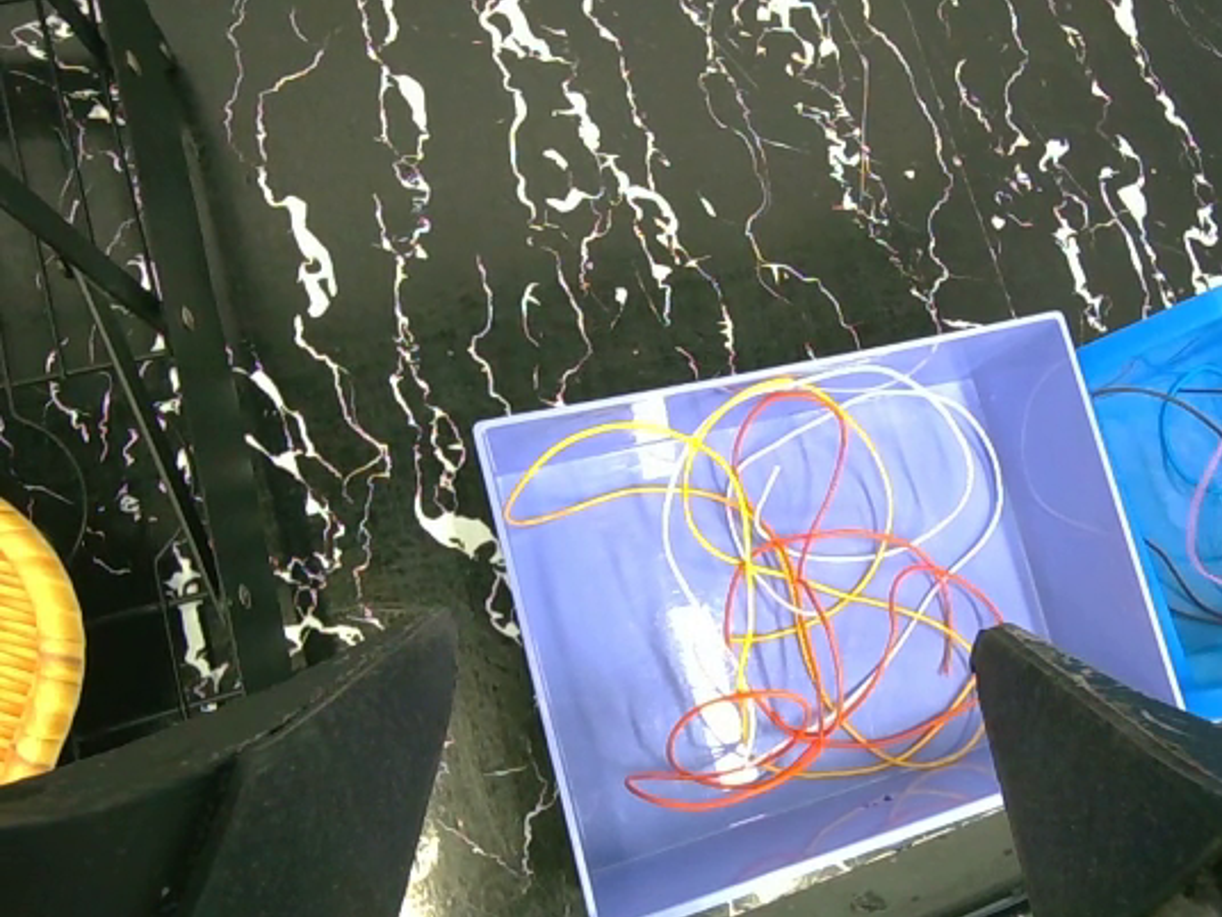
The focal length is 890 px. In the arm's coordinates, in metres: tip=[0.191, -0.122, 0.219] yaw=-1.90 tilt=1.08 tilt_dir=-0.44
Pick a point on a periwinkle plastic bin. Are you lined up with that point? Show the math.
Periwinkle plastic bin: pixel (625, 651)
Spot straight below the gripper: (613, 679)
Gap right in the image: about 0.005 m
Gap up in the image: about 0.011 m
Image right, in the arm's axes = (cos(yaw), sin(yaw)) = (cos(-1.90), sin(-1.90)) = (-0.323, -0.946)
Image up, in the arm's axes = (-sin(yaw), cos(yaw)) = (0.946, -0.323)
Move = gap right * image right + gap up * image up = 0.005 * (-0.323, -0.946) + 0.011 * (0.946, -0.323) = (0.009, -0.008) m
Goal = tip + move = (0.191, -0.122) + (0.009, -0.008) = (0.200, -0.130) m
Length of the move = sqrt(0.009^2 + (-0.008)^2) = 0.012 m
Lined up (within 0.02 m)? 0.012 < 0.02, so yes
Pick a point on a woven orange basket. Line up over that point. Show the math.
Woven orange basket: pixel (42, 644)
Spot straight below the gripper: (613, 679)
Gap right in the image: about -0.172 m
Gap up in the image: about 0.005 m
Image right, in the arm's axes = (cos(yaw), sin(yaw)) = (cos(-1.90), sin(-1.90)) = (-0.323, -0.946)
Image up, in the arm's axes = (-sin(yaw), cos(yaw)) = (0.946, -0.323)
Move = gap right * image right + gap up * image up = -0.172 * (-0.323, -0.946) + 0.005 * (0.946, -0.323) = (0.060, 0.161) m
Goal = tip + move = (0.191, -0.122) + (0.060, 0.161) = (0.251, 0.039) m
Length of the move = sqrt(0.060^2 + 0.161^2) = 0.172 m
Lined up already (within 0.02 m)? 0.172 >= 0.02, so no
